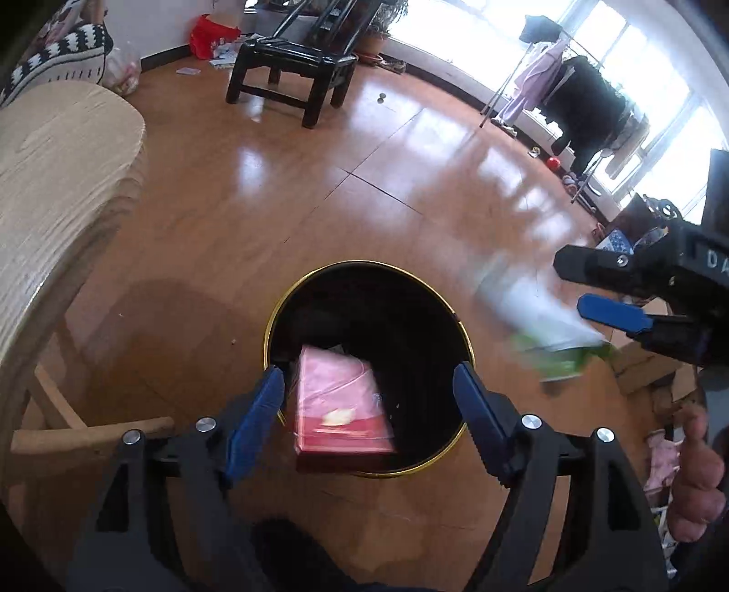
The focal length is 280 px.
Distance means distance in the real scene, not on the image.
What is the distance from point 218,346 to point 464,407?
47.4 cm

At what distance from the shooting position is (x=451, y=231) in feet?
2.92

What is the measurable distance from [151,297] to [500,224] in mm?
1228

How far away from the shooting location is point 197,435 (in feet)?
0.24

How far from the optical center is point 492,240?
982 millimetres

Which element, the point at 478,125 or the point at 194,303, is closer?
the point at 194,303

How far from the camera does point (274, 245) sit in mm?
610

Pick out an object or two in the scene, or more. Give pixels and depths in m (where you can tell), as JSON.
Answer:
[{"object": "red cigarette box", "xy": [340, 412]}, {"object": "round wooden table", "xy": [55, 182]}, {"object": "black stool", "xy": [296, 64], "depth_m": 0.735}]

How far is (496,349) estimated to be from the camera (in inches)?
28.07

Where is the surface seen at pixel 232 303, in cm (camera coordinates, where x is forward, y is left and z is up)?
(50.9, 26.1, -1.6)

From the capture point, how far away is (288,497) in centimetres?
37.2

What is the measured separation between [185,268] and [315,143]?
2.098 feet

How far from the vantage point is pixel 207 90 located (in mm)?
872

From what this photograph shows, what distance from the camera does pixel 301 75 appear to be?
0.78m

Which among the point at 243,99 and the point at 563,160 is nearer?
the point at 243,99

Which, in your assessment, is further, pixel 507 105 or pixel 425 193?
pixel 507 105

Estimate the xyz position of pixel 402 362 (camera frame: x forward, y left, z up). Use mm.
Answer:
(449, -61, -110)

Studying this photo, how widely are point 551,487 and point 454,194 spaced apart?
1129mm
